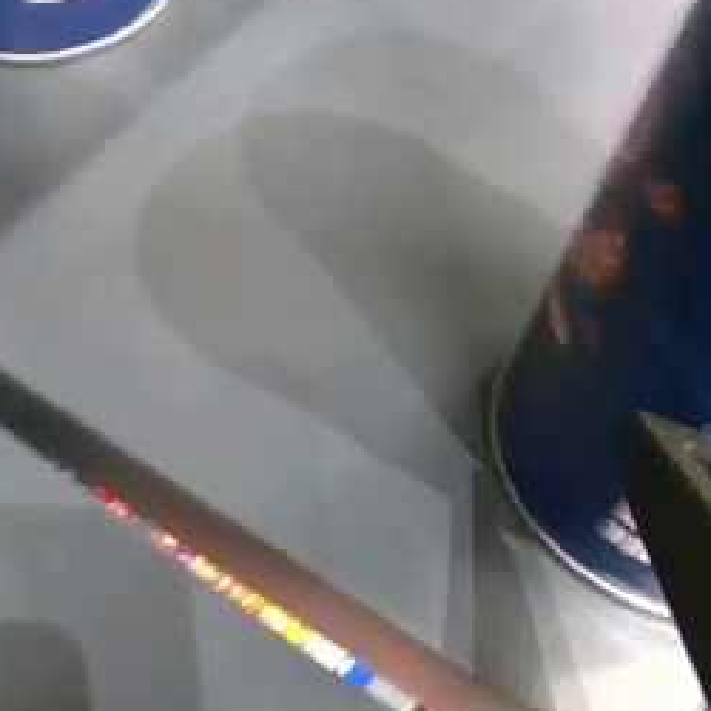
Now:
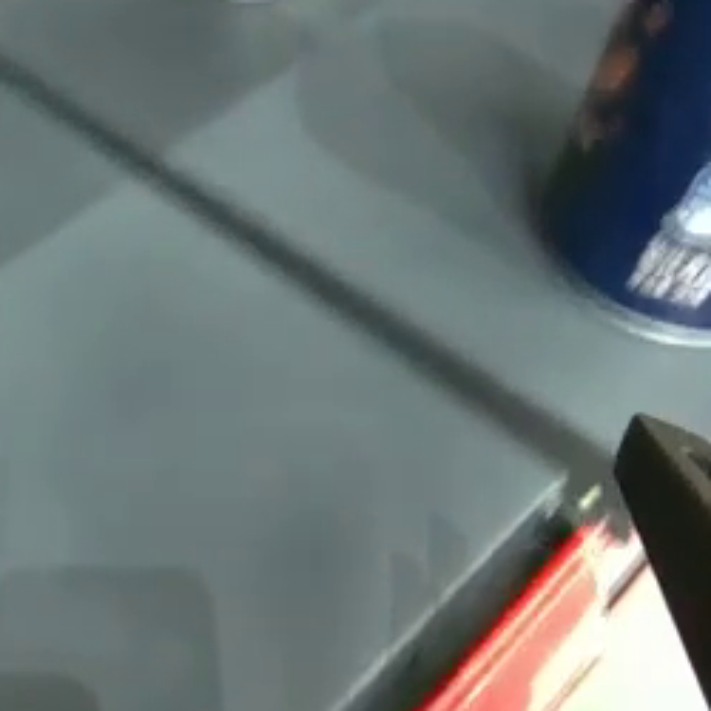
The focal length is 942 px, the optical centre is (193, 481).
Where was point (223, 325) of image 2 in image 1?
[15, 591]
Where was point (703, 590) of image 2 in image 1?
on the gripper
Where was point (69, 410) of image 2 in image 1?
out of view
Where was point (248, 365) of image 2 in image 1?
[54, 657]
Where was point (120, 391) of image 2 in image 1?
out of view
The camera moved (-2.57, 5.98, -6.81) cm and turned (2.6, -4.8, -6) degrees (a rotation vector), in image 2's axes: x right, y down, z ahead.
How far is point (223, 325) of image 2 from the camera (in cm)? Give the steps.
Match in image 1: (15, 591)
Lens distortion: small
With the camera's turn undone = (15, 591) rotated by (-2.6, 4.8, 6) degrees = (82, 618)
Parallax in y = 618 - 325 = 293 px
Pixels from centre = 618 - 481 = 137 px
Depth = (focal length * move down - pixels from centre * move ahead) / parallax = (942 * 5.98 - 137 * (-6.81)) / 293 = (5633.16 - (-932.97)) / 293 = 6566.13 / 293 = 22.4 cm
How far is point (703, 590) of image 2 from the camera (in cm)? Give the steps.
Match in image 1: it moves with the camera, so can't triangulate
Depth by eye: about 10.8 cm
